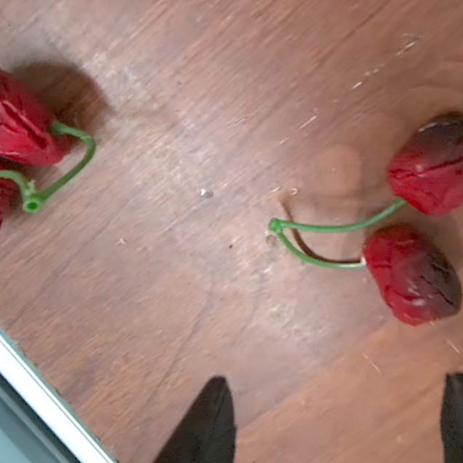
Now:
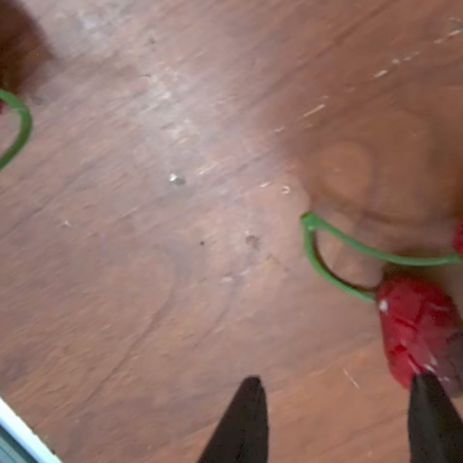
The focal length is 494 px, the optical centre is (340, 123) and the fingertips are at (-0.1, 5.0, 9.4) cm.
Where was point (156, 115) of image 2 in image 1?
[186, 142]
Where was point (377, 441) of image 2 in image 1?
[404, 426]
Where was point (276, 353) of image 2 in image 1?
[303, 344]
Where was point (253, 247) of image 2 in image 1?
[272, 245]
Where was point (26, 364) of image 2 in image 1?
[93, 375]
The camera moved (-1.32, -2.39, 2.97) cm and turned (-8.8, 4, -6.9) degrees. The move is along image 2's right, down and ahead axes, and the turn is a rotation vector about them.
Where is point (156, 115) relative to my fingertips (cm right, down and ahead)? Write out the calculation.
Match in image 1: (186, 142)
Lens distortion: small
Corrected for the turn = (186, 142) rotated by (8.8, -4, 6.9) degrees = (149, 44)
Parallax in y = 44 - 115 = -71 px
Pixels from centre = 44 - 123 = -79 px
Depth = (focal length * move down - pixels from centre * move ahead) / parallax = (494 * (-2.39) - (-79) * 2.97) / (-71) = (-1180.66 - (-234.63)) / (-71) = -946.03 / (-71) = 13.3 cm
Right of the camera = (x - centre x) * depth / focal length = (156 - 340) * 13.3 / 494 = -5.0 cm
Down from the camera = (y - centre y) * depth / focal length = (115 - 123) * 13.3 / 494 = -0.2 cm
Offset = (right, down, depth) - fingertips = (-5.0, -0.2, 13.3) - (-0.1, 5.0, 9.4) = (-4.9, -5.2, 3.9) cm
Between the fingers? no
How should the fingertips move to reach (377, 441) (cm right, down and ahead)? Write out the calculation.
Match in image 1: (404, 426)
Lens distortion: small
Corrected for the turn = (404, 426) rotated by (8.8, -4, 6.9) degrees = (336, 332)
Parallax in y = 332 - 441 = -109 px
Pixels from centre = 332 - 123 = 209 px
Depth = (focal length * move down - pixels from centre * move ahead) / parallax = (494 * (-2.39) - 209 * 2.97) / (-109) = (-1180.66 - 620.73) / (-109) = -1801.39 / (-109) = 16.5 cm
Right of the camera ~ 1.2 cm
Down from the camera ~ 10.0 cm
Offset = (right, down, depth) - fingertips = (1.2, 10.0, 16.5) - (-0.1, 5.0, 9.4) = (1.3, 5.0, 7.1) cm
Between the fingers? no
